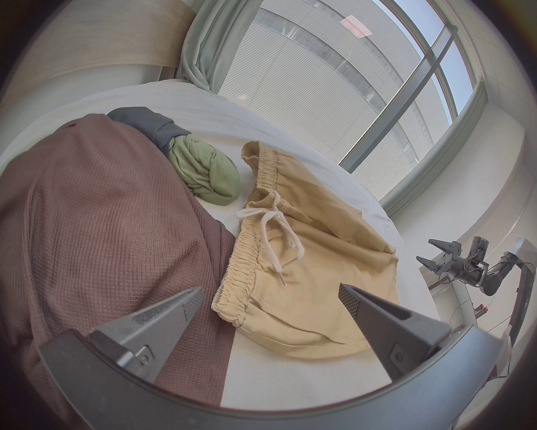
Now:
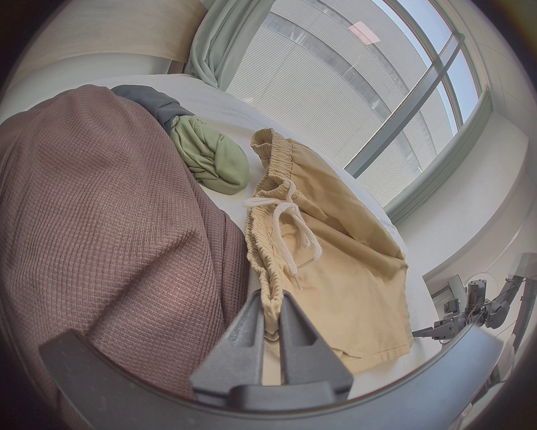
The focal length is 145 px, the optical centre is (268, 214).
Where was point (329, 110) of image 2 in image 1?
[321, 107]
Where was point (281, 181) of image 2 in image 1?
[267, 193]
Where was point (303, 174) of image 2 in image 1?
[287, 184]
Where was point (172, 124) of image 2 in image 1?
[170, 146]
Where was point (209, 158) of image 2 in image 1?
[204, 175]
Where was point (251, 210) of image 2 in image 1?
[242, 221]
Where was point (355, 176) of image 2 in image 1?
[350, 171]
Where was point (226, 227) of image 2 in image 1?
[221, 235]
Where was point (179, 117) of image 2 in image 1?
[174, 139]
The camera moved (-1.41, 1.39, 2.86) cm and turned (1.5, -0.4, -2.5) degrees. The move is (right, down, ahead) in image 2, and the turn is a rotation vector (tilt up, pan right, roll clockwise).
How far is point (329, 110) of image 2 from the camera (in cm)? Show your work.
In image 1: (321, 107)
Lens distortion: too large to triangulate
Estimated depth ≈ 95.3 cm
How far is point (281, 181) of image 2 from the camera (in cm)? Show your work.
In image 1: (267, 193)
Lens distortion: small
Without the rotation = (267, 193) rotated by (-1.5, 0.4, 2.5) degrees = (269, 197)
Disparity in y = 197 - 181 = 16 px
Pixels from centre = 197 - 214 = -17 px
Depth = (focal length × move down - pixels from centre × move ahead) / disparity = (145 × 1.39 - (-17) × 2.86) / 16 = (201.55 - (-48.62)) / 16 = 250.17 / 16 = 15.6 cm
